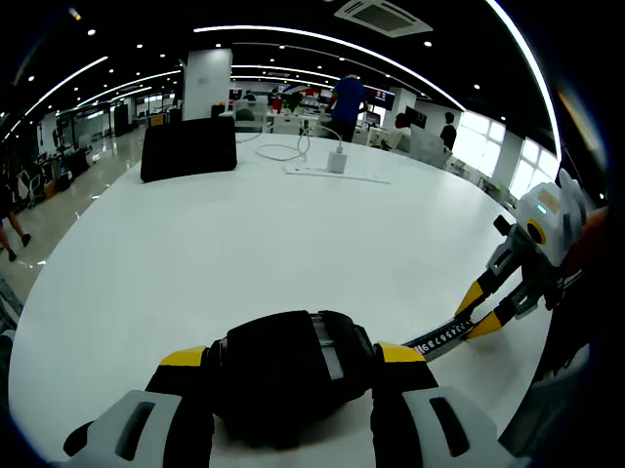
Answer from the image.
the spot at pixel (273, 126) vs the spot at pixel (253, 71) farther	The spot at pixel (253, 71)
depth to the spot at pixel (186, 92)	3.6 metres
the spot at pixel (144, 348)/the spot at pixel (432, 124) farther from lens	The spot at pixel (432, 124)
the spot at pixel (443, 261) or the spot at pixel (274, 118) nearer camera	The spot at pixel (443, 261)
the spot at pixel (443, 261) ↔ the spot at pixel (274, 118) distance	3.2 metres
